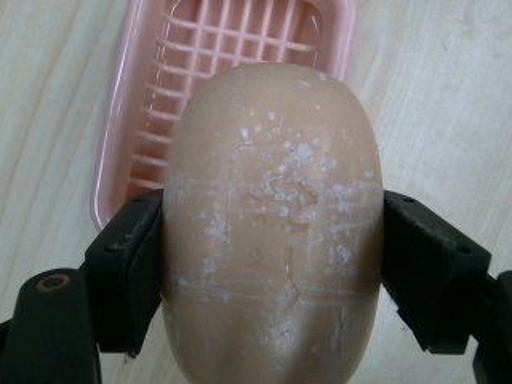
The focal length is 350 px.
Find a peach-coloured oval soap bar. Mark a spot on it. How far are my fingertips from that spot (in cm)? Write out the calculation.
Where the fingertips would meet: at (268, 215), depth ≈ 11.4 cm
Peach-coloured oval soap bar: at (272, 197), depth ≈ 7.4 cm
Forward = object depth − fingertip depth = 7.4 − 11.4 = -4.0 cm
Right of the fingertips ≈ -0.2 cm
Down from the fingertips ≈ -0.6 cm
Straight-line distance = √(forward² + right² + down²) = √((-4.0)² + (-0.2)² + (-0.6)²) = 4.0 cm
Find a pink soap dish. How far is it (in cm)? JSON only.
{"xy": [189, 37], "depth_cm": 15.3}
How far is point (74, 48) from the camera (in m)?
0.162
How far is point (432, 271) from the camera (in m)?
0.072
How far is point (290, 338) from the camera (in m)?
0.075
